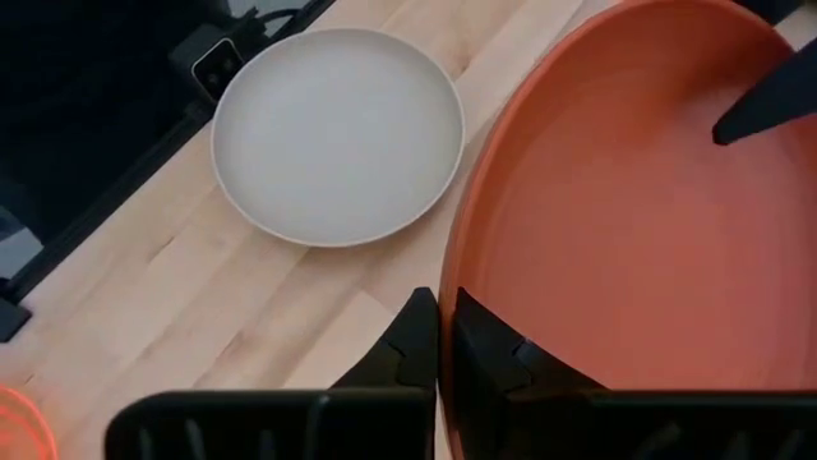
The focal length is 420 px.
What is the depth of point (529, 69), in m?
0.37
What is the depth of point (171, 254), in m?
0.32
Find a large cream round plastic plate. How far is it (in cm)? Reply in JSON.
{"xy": [338, 129], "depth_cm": 34.7}
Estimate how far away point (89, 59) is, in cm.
38.3
